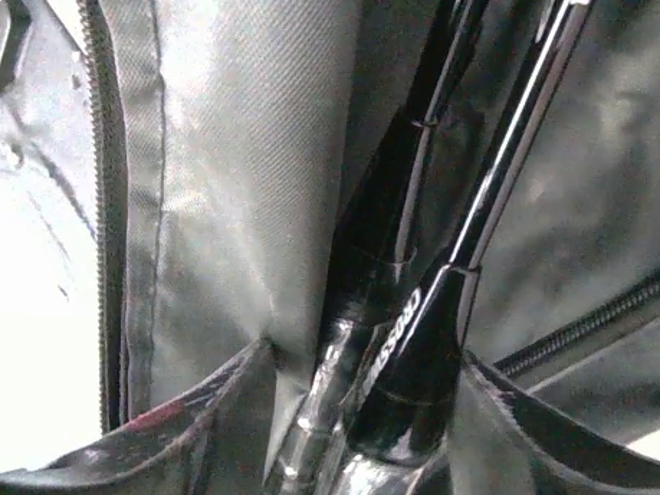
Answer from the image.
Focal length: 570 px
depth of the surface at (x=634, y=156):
138 mm.
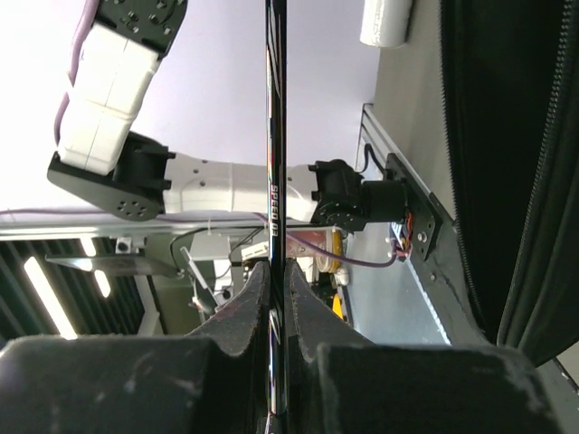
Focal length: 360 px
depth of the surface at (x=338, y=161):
500 mm.
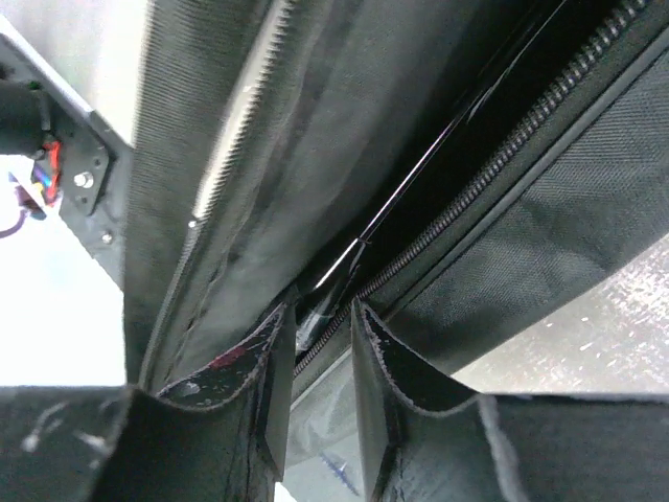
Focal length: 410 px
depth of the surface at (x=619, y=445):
32 mm.
